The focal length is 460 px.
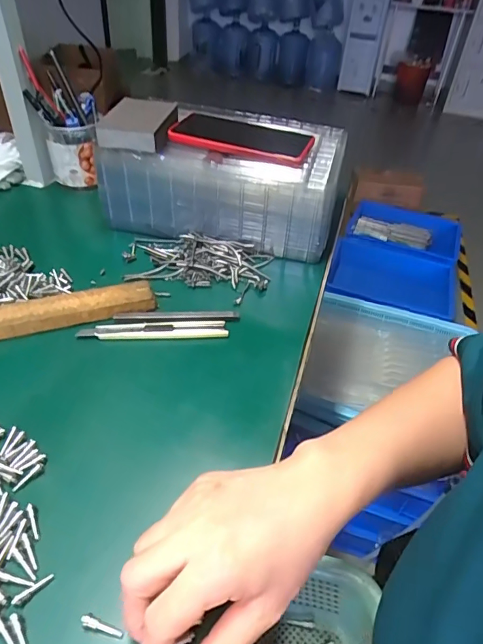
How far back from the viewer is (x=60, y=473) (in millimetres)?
330

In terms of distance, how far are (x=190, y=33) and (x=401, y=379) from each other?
217.9 centimetres

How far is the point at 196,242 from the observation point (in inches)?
20.91

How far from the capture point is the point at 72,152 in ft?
1.955

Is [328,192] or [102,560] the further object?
[328,192]

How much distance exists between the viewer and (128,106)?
1.643 feet

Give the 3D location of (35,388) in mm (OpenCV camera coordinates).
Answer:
(-173, 56, 382)

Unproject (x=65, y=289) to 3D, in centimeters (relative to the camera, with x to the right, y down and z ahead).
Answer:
(-18.5, -3.4, 48.0)

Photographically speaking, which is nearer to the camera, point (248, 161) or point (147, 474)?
point (147, 474)

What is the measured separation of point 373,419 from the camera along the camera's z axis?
328 millimetres

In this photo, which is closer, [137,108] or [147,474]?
[147,474]

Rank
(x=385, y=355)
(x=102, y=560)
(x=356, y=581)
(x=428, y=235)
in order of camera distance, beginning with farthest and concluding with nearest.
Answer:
(x=428, y=235)
(x=385, y=355)
(x=356, y=581)
(x=102, y=560)

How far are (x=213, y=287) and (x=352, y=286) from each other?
0.963 metres

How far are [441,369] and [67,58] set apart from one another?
197.3 centimetres

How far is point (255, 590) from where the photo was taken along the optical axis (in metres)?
0.231

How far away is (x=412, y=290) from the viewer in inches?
55.07

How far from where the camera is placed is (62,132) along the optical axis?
0.582 meters

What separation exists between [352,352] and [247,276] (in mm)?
376

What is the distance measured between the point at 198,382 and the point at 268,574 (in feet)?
0.638

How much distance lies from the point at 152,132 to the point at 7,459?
348 millimetres

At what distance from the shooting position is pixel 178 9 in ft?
7.102

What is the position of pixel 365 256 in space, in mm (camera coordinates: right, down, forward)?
(412, -218, 1509)

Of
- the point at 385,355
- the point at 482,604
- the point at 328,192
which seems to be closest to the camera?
the point at 482,604
